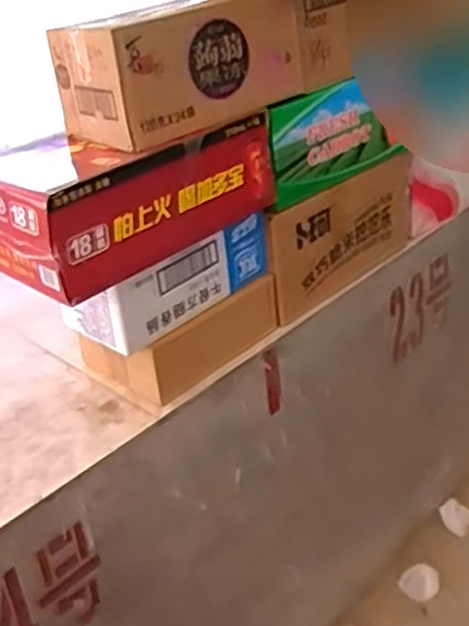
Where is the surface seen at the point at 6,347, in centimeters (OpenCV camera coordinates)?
(-40.1, 6.1, 124.9)

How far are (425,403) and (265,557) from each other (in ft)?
1.608

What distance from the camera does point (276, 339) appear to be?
48.09 inches

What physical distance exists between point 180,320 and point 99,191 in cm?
25.2

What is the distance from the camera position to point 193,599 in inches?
47.38

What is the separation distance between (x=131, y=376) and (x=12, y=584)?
0.328 metres

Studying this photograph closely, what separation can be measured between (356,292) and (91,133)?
23.99 inches

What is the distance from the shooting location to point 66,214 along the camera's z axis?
88.6cm

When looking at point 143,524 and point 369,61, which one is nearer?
point 143,524

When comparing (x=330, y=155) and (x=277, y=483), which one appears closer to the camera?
(x=330, y=155)

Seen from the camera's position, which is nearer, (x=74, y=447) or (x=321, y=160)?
(x=74, y=447)

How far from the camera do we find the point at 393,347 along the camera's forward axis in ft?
4.904

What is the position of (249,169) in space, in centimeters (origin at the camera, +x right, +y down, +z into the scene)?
(2.3, -21.6, 106.4)

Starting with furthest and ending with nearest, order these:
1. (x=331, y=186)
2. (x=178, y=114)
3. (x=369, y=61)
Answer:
1. (x=369, y=61)
2. (x=331, y=186)
3. (x=178, y=114)

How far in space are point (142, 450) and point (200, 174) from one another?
0.389m

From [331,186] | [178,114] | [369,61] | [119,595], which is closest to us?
[178,114]

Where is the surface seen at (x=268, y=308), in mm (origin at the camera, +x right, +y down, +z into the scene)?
(54, -10, 1193)

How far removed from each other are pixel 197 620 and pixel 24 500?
0.436 meters

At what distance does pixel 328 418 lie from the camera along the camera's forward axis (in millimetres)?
1351

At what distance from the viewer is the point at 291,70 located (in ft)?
3.614

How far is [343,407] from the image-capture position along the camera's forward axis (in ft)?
4.525

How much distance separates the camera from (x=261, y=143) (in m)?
1.079

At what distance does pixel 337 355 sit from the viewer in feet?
4.434
